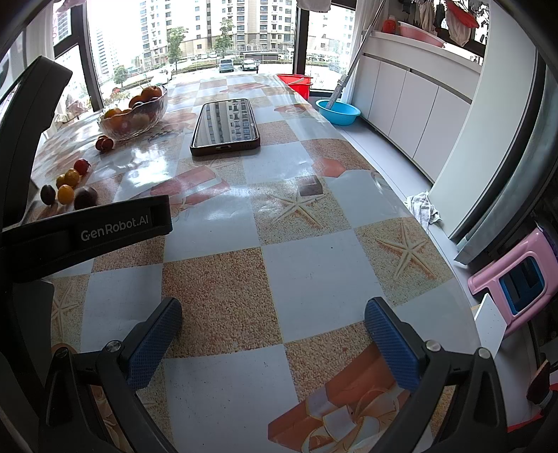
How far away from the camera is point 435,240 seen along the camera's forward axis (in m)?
0.837

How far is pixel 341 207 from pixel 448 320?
0.116 m

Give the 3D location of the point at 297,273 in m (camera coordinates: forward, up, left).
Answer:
(0.127, -0.028, -0.011)

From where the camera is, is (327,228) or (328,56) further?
(328,56)

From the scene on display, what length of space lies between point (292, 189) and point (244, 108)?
0.598ft

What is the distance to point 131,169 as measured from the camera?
0.648ft

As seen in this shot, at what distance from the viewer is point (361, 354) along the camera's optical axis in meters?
0.093

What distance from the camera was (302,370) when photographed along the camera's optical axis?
89mm

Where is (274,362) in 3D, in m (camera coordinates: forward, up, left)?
(0.092, -0.067, 0.002)

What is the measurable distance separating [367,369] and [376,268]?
64mm

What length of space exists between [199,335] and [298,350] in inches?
2.07

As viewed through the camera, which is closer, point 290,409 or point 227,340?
point 290,409

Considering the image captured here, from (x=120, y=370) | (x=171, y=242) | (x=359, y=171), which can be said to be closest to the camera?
(x=120, y=370)

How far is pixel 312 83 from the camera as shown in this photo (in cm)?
135.9

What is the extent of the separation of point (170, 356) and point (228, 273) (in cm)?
6.1

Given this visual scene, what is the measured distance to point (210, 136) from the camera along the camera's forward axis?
0.723 feet

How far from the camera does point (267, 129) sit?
24.8 centimetres

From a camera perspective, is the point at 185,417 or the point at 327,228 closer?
the point at 185,417

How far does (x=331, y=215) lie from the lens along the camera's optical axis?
15.8 centimetres

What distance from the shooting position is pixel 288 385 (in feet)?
0.276

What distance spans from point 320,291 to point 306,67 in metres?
1.972

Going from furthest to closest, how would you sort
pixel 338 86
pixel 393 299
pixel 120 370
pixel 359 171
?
pixel 338 86 → pixel 359 171 → pixel 393 299 → pixel 120 370

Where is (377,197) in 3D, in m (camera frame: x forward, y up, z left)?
(0.172, 0.025, -0.084)
